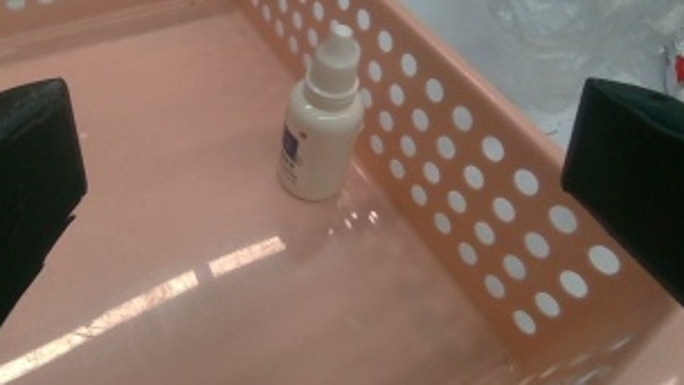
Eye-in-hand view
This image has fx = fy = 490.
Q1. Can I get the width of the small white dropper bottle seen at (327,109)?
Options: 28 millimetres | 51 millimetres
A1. 28 millimetres

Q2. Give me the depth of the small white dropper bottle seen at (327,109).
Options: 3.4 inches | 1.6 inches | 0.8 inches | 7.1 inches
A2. 7.1 inches

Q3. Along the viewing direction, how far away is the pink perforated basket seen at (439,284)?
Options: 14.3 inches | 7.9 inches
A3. 7.9 inches

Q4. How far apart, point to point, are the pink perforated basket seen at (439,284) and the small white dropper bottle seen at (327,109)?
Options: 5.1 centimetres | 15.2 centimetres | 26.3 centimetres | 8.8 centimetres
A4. 8.8 centimetres

